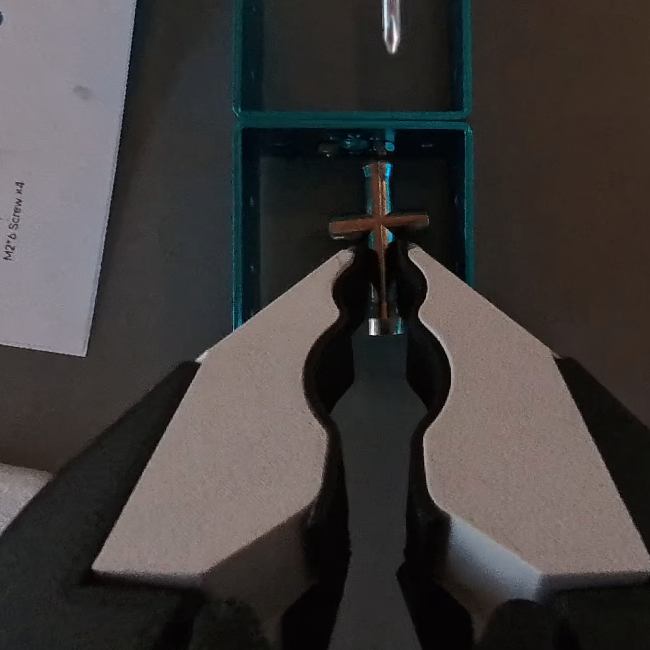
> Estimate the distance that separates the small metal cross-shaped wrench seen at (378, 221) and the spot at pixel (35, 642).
4.1 in
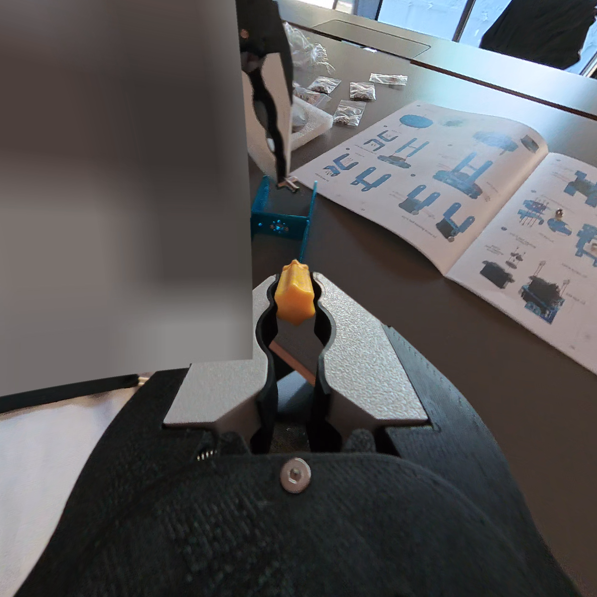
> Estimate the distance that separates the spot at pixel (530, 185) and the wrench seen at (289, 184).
11.2 in
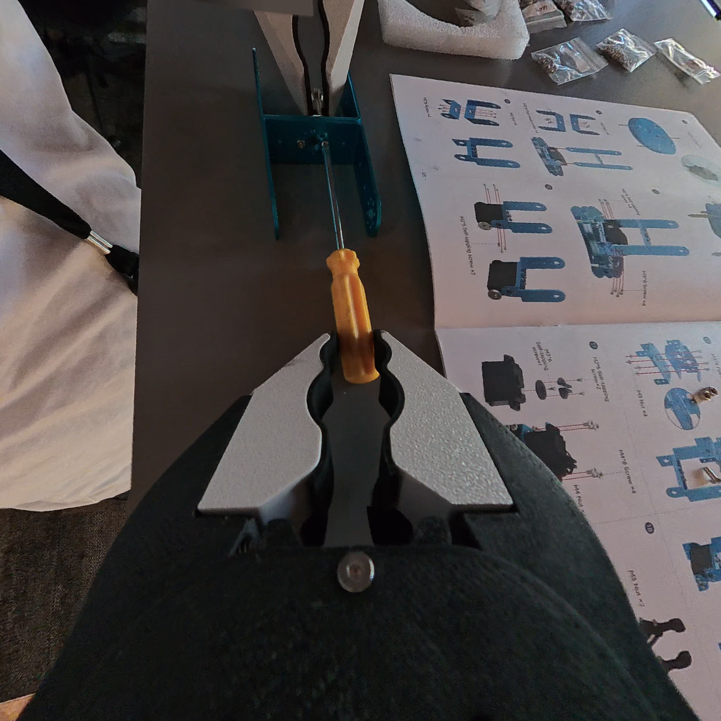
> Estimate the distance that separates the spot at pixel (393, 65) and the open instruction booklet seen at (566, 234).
7.2 in
